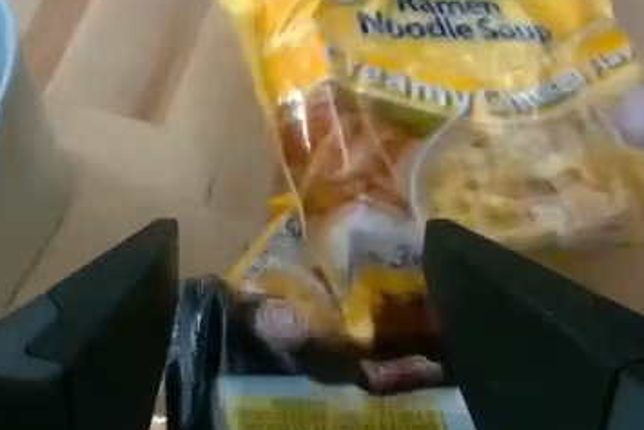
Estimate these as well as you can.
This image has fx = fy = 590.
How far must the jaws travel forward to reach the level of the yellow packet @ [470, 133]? 0.047 metres from the fingertips.
